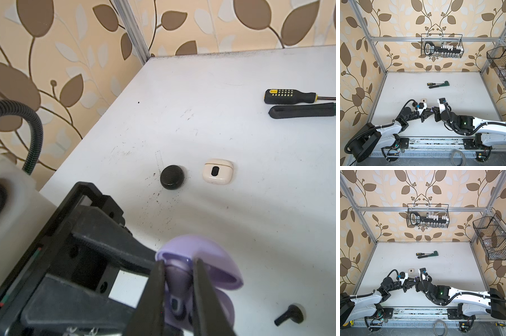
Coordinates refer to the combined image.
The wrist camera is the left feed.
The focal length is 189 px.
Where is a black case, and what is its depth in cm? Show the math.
Position in the image: (172, 176)
Opposite edges: (161, 183), (184, 171)
Size in the image = √((184 − 161)² + (183 − 171)²) = 26 px
Actual size ≈ 5.0 cm
Depth = focal length × actual size ÷ size in the image = 189 × 5.0 ÷ 26 = 36.3 cm
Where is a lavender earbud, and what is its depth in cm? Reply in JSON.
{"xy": [177, 279], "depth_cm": 9.4}
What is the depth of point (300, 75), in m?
0.435
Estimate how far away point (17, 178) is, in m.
0.078
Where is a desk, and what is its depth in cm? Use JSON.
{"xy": [310, 204], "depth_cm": 28.1}
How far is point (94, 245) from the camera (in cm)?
12.0
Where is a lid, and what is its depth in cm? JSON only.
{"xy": [210, 262], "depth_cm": 9.6}
